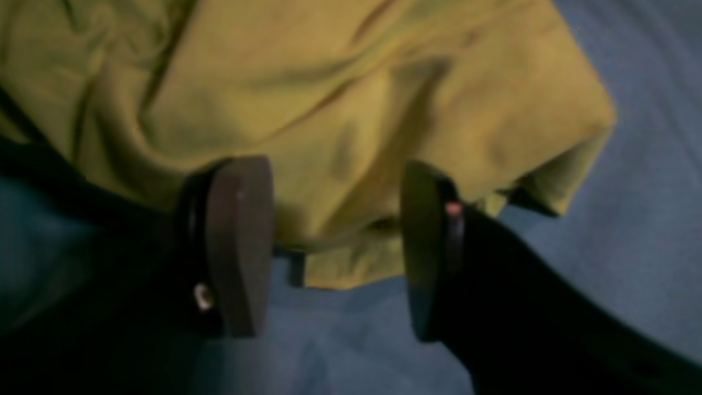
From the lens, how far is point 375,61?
157 mm

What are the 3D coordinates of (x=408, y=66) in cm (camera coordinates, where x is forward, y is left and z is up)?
(15.2, -2.0, 4.6)

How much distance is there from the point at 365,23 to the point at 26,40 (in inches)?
5.06

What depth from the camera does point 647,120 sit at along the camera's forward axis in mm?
192

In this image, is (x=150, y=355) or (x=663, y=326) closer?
(x=150, y=355)

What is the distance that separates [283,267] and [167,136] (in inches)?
2.97

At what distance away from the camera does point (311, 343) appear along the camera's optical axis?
174mm

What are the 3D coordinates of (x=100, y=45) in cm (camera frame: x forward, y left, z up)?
(16.2, 9.8, 6.0)

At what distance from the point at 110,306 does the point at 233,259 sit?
0.025m

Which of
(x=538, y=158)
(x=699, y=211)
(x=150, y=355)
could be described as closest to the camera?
(x=150, y=355)

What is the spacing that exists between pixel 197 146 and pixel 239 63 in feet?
0.106

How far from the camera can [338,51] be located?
0.154m

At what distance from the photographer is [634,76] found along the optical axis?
0.656ft

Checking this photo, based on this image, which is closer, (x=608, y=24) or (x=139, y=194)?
(x=139, y=194)

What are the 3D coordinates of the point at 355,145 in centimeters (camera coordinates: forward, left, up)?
(14.8, -0.1, 1.8)

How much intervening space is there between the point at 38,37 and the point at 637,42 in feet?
0.852

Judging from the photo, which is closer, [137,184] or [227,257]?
[227,257]

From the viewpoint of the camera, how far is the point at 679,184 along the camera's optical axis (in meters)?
0.182

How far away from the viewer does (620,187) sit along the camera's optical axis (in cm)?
18.4

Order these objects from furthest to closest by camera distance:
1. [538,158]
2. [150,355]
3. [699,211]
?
[699,211], [538,158], [150,355]

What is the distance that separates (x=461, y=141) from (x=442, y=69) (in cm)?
2.8

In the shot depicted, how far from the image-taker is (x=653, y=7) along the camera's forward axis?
212 mm

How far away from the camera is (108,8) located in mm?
170
